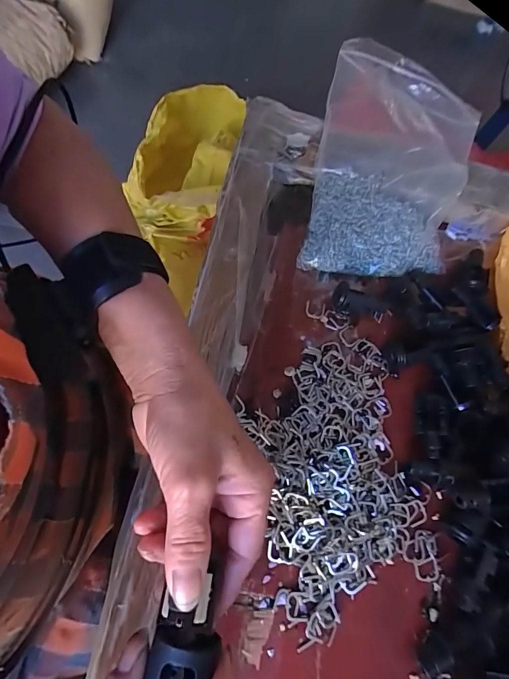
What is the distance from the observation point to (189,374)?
0.18m

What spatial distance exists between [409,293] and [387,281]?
2.5 cm

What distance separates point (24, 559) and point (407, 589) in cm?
28.1

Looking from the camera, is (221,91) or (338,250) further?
(221,91)

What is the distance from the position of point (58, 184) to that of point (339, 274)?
0.26 m

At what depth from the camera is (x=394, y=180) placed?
0.37 meters

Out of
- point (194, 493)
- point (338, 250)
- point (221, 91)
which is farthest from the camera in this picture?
point (221, 91)

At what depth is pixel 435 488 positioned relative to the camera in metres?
0.31

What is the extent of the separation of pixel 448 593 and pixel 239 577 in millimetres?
206

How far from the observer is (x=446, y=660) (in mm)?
253

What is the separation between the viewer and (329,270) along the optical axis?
1.195ft

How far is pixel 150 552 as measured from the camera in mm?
171

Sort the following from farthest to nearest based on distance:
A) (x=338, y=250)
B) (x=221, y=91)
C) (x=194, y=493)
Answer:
1. (x=221, y=91)
2. (x=338, y=250)
3. (x=194, y=493)

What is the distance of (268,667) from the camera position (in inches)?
9.92

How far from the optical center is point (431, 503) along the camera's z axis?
0.996 feet

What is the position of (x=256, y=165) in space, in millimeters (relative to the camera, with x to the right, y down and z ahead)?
(2, -187, 387)

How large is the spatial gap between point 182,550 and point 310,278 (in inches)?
10.85

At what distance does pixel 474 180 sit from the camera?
387 mm

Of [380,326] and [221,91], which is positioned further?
[221,91]

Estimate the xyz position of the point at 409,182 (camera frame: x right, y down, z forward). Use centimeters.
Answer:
(15.6, -15.8, 36.4)

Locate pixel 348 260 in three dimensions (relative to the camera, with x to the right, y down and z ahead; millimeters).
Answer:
(94, -78, 358)

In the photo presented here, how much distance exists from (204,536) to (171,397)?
0.06m

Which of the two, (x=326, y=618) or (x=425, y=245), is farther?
(x=425, y=245)
